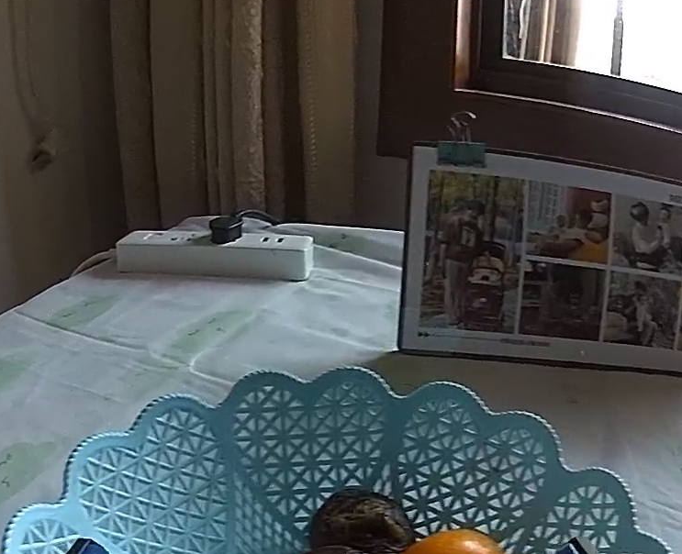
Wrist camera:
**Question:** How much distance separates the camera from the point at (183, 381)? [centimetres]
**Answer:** About 34.1 centimetres.

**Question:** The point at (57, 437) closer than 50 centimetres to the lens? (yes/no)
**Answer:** Yes.

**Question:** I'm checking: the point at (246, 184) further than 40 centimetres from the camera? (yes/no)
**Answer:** Yes.

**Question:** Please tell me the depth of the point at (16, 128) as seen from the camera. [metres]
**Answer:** About 0.693 metres.

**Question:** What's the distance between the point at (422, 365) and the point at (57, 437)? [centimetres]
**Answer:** About 23.4 centimetres.

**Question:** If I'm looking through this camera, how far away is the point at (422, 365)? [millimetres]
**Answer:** About 371 millimetres.

